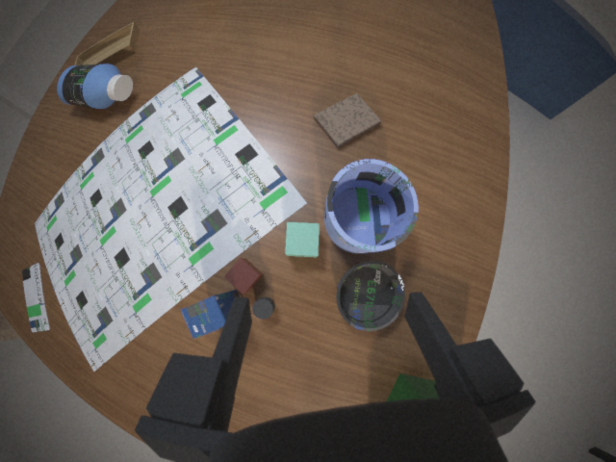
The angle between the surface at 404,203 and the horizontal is 89°.
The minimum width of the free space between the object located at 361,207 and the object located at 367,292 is 0.6 cm.
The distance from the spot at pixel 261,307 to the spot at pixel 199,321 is 5.2 cm.
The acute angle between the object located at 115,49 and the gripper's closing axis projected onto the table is 16°.
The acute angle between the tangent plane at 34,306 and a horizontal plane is 0°.
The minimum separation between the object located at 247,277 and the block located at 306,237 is 2.5 cm.
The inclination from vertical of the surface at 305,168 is 90°.
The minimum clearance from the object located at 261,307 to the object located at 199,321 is 0.9 cm.
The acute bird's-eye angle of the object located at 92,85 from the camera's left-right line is 19°.
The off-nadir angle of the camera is 8°.
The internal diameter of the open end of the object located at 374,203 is 5.5 cm.
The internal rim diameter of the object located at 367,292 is 5.0 cm.
